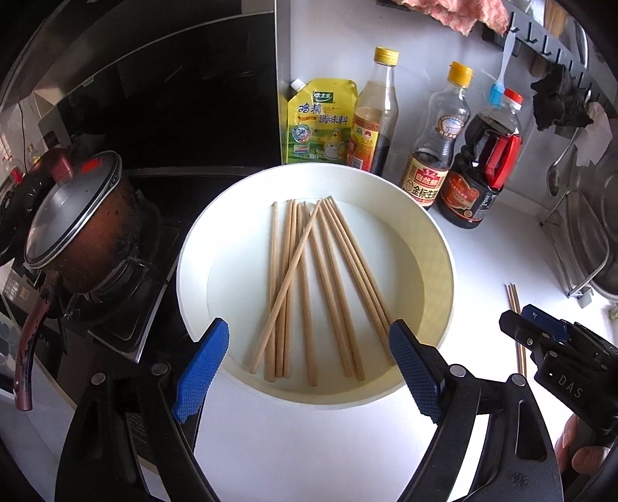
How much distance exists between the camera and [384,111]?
0.886ft

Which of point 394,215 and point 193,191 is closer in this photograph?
point 394,215

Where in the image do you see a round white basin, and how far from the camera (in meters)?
(437,246), 0.248 meters

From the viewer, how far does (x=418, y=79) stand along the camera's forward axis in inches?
11.38

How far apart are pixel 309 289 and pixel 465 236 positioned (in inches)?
11.73

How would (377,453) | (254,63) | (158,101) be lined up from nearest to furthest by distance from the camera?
1. (377,453)
2. (254,63)
3. (158,101)

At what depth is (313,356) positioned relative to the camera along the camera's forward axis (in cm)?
22.1

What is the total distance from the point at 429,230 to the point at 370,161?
5.74 inches

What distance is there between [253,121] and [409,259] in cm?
32.0

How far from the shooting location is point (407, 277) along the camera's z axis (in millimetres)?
276

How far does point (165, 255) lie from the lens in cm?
31.1

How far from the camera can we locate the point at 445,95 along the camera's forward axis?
8.47 inches

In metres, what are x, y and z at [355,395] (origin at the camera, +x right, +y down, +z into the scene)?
(0.039, 0.116, 0.173)

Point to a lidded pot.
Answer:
(77, 228)

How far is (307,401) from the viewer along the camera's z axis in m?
0.163

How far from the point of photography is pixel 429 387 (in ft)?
0.222

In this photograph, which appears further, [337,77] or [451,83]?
[337,77]

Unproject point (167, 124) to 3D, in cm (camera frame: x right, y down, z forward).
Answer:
(-27.1, -25.7, 34.2)

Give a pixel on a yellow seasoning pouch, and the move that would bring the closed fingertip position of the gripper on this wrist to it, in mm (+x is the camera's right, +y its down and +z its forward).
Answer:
(318, 122), offset (18, -278, 246)

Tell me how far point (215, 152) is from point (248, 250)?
239 mm
